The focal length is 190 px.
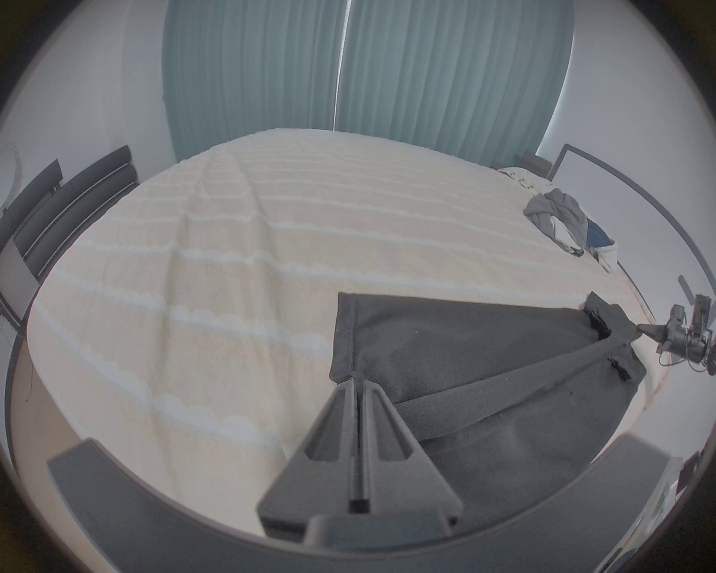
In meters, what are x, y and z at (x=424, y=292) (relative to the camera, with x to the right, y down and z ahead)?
(0.071, 0.006, 0.195)

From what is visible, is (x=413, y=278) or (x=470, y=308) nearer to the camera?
(x=470, y=308)

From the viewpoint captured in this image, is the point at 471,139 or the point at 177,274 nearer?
the point at 177,274

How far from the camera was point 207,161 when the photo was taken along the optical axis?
16.22 inches

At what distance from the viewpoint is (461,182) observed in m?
0.534

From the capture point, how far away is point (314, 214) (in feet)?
0.870

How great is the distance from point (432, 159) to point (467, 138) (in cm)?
94.4

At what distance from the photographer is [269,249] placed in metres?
0.202

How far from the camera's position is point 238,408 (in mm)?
104

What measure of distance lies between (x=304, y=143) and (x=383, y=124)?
95.2 cm

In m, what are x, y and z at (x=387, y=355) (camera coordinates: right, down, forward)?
(0.022, 0.047, 0.129)

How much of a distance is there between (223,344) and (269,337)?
1.52 inches

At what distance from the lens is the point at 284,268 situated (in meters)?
0.191

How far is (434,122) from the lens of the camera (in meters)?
1.109

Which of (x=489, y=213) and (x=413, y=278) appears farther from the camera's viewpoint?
(x=489, y=213)

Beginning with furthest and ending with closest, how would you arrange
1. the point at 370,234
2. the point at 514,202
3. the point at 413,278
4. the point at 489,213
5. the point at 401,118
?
the point at 401,118
the point at 514,202
the point at 489,213
the point at 370,234
the point at 413,278

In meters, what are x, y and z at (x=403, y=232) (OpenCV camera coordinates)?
(0.067, -0.078, 0.266)

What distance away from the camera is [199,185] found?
11.85 inches

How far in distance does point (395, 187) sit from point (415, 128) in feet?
4.246

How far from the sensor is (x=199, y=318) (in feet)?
0.459

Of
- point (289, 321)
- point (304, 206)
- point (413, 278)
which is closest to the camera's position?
point (289, 321)

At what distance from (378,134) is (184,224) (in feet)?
4.958

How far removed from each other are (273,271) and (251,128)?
1.756 metres
